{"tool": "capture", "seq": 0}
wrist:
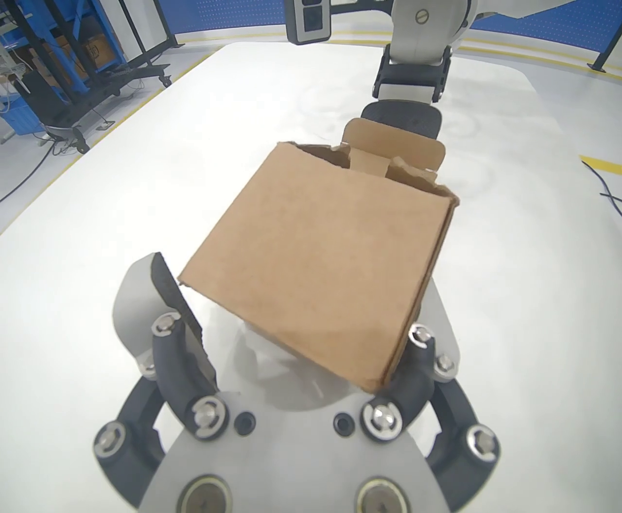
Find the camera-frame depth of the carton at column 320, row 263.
Around 9.0 cm.
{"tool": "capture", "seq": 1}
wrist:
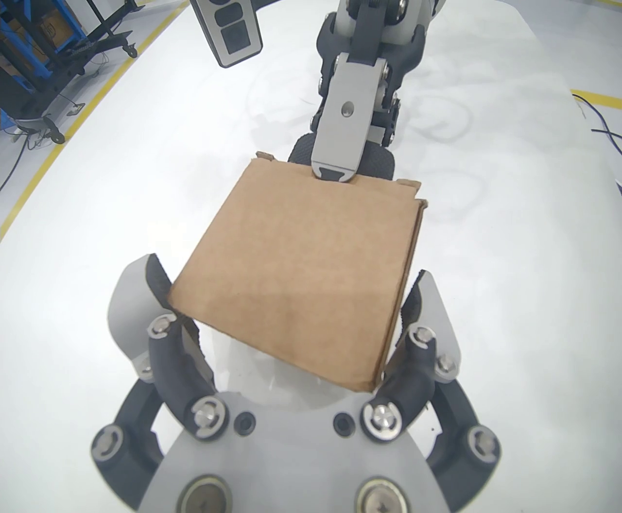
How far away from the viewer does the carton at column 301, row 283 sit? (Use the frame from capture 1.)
Around 8.7 cm.
